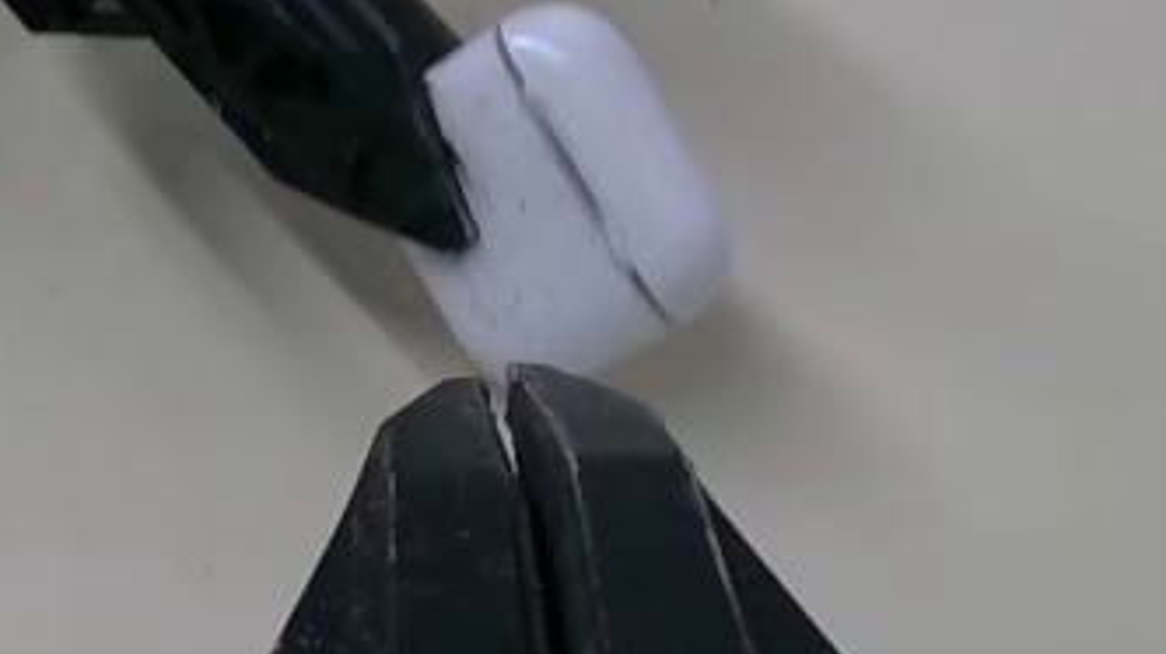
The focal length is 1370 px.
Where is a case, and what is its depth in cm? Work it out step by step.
Position in the image: (583, 201)
Edges: (461, 47), (633, 351)
Span in pixels = √((633 - 461)² + (351 - 47)²) = 349 px
True span ≈ 5.0 cm
Depth = focal length · true span / span in pixels = 1370 · 5.0 / 349 = 19.6 cm
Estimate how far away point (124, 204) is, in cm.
26.4
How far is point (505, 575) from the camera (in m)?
0.070
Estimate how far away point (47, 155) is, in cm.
27.4
